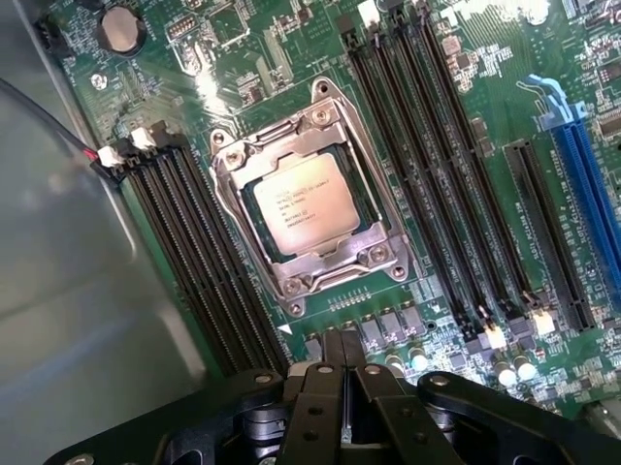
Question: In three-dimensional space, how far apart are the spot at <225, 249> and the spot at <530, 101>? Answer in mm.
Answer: about 157 millimetres

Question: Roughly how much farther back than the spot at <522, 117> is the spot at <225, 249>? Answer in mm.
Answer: about 31 millimetres

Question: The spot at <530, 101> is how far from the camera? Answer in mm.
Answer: about 163 millimetres

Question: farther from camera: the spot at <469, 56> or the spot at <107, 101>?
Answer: the spot at <107, 101>

